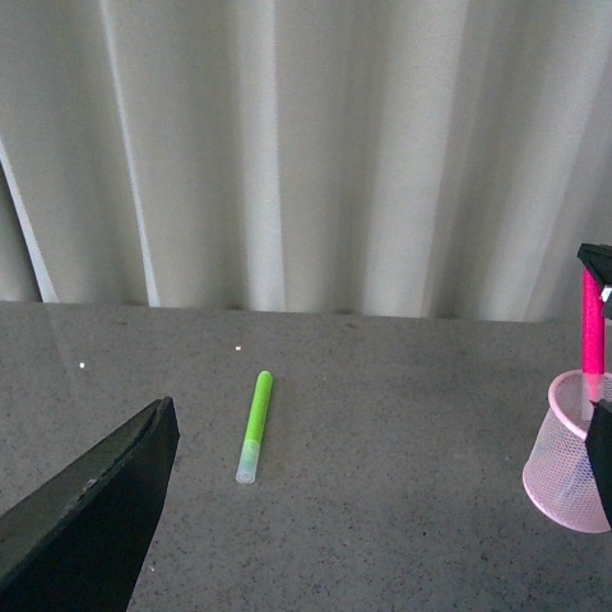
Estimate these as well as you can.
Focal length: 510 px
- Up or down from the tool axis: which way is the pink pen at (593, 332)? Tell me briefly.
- It's down in the gripper's frame.
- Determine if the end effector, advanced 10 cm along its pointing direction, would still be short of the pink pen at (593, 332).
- Yep
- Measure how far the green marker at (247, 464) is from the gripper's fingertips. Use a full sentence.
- The gap between the jaw tips and the green marker at (247, 464) is about 35.9 cm.
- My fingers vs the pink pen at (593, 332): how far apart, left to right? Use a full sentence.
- Centering the tool tip on the pink pen at (593, 332) calls for a sideways translation of 19.0 cm right.
